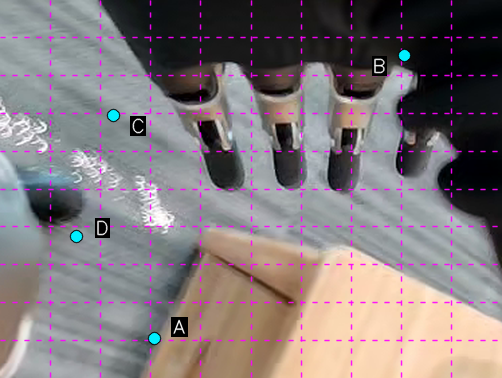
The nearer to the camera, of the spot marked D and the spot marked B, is the spot marked B.
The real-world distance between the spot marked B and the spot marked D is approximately 61 cm.
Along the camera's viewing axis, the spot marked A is 62 cm out.
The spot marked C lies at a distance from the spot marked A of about 33 cm.
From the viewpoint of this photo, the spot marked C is 63 cm away.
